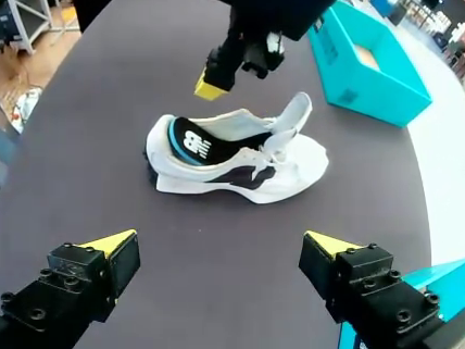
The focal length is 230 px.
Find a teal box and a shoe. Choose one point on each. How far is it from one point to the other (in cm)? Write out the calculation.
Teal box: at (390, 94), depth ≈ 42.1 cm
Shoe: at (244, 153), depth ≈ 26.7 cm
Offset in the image plane ≈ 39.8 cm
Depth offset = 42.1 - 26.7 = 15.4 cm
Distance = √(offset in the image plane² + depth offset²) = √(39.8² + 15.4²) = 42.7 cm
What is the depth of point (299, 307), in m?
0.287
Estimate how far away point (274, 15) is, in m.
0.134
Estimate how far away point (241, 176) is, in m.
0.301
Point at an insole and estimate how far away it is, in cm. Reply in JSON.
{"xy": [195, 146], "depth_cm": 28.5}
